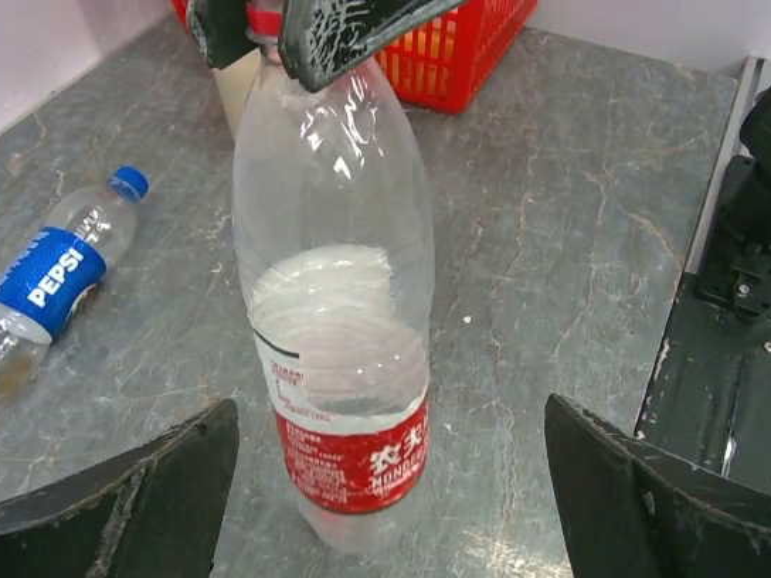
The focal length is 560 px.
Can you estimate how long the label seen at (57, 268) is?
Around 7.4 centimeters.
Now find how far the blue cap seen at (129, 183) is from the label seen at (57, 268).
Around 11.1 centimeters.
